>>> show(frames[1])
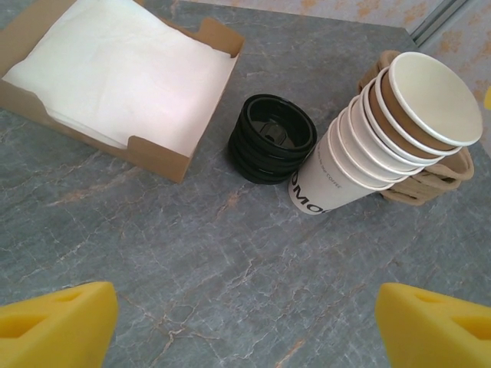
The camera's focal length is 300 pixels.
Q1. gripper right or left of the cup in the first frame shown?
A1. Left.

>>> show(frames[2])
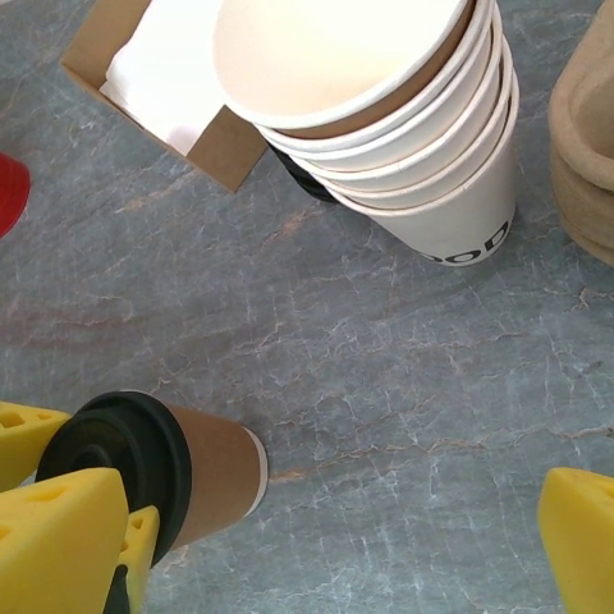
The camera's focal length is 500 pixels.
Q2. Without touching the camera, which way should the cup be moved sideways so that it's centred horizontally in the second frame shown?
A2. Right.

